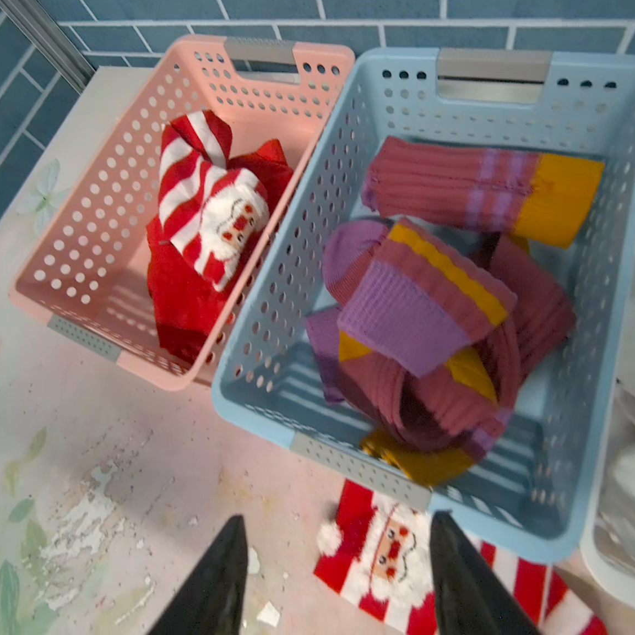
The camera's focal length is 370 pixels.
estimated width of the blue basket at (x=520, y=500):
21.6 cm
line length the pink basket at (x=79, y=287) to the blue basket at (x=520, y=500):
41.2 cm
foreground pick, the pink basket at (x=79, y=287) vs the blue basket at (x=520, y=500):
the blue basket
